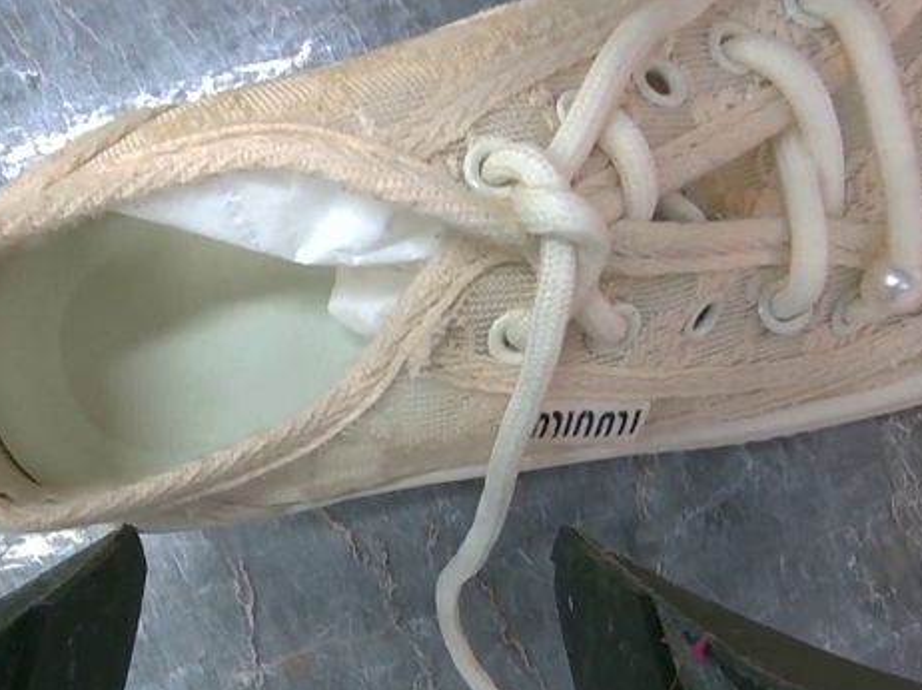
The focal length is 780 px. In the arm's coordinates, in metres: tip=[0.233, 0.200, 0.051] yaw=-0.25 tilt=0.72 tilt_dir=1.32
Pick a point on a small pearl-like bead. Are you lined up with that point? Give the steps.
Small pearl-like bead: at (891, 280)
Going straight down, the gripper lands at: (349, 506)
Offset right in the picture ≈ 0.084 m
Offset up in the picture ≈ 0.049 m
Picture right, in the arm's axes = (cos(yaw), sin(yaw)) = (cos(-0.25), sin(-0.25)) = (0.969, -0.247)
Picture up, in the arm's axes = (-sin(yaw), cos(yaw)) = (0.247, 0.969)
Move = offset right × picture right + offset up × picture up = 0.084 × (0.969, -0.247) + 0.049 × (0.247, 0.969) = (0.093, 0.027) m
Target = tip + move = (0.233, 0.200) + (0.093, 0.027) = (0.326, 0.227) m
Distance to move = √(0.093² + 0.027²) = 0.097 m
Lined up (within 0.02 m)? 0.097 ≥ 0.02, so no
